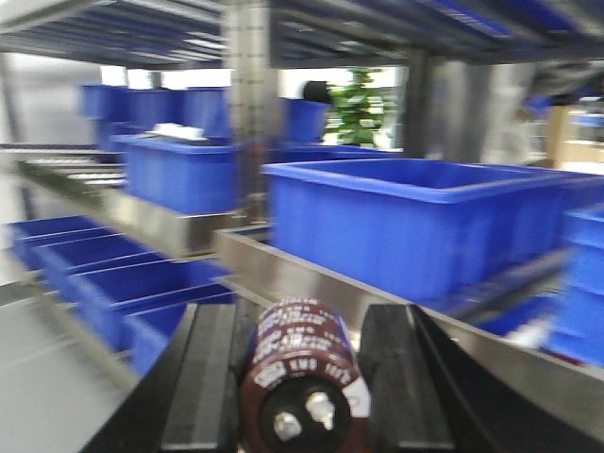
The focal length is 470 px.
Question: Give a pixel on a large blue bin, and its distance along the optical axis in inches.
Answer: (396, 222), 26.6 inches

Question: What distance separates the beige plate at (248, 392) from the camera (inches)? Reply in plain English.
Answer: I can't spot any beige plate.

